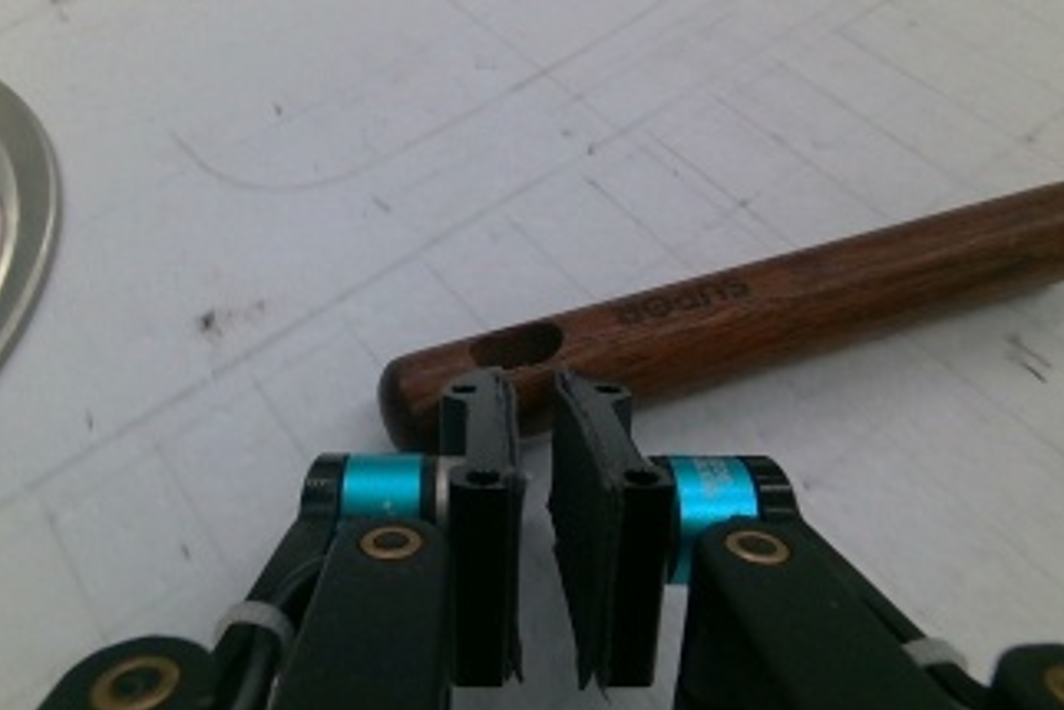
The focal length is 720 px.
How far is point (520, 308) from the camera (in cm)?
13.5
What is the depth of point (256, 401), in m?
0.13
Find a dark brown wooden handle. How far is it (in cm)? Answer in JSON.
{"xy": [705, 328], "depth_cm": 10.8}
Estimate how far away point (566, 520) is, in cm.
8.6
